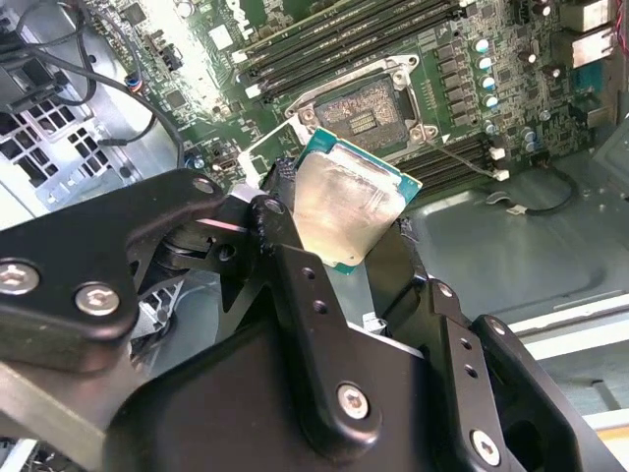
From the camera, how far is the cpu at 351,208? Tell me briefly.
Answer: The estimated depth of the cpu at 351,208 from the camera is 0.145 meters.
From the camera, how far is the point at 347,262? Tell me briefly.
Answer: The estimated depth of the point at 347,262 from the camera is 0.161 meters.
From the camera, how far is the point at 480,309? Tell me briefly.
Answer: The estimated depth of the point at 480,309 from the camera is 0.241 meters.
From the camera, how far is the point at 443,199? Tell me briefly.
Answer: The estimated depth of the point at 443,199 from the camera is 0.335 meters.
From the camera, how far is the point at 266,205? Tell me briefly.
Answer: The estimated depth of the point at 266,205 from the camera is 0.113 meters.
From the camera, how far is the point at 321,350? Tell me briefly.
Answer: The estimated depth of the point at 321,350 from the camera is 0.068 meters.
